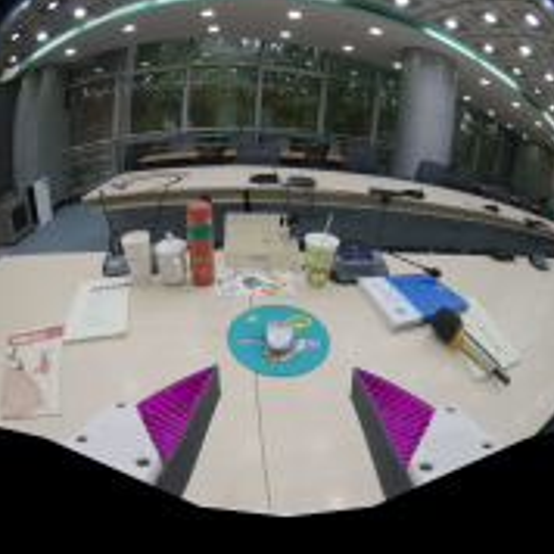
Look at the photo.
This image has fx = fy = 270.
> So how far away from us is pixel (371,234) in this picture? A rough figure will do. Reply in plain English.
Roughly 2.2 m.
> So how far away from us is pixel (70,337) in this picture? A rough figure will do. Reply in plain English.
Roughly 0.5 m.
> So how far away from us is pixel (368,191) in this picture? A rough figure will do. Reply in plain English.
Roughly 1.9 m.
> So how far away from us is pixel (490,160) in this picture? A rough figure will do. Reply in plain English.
Roughly 5.9 m.
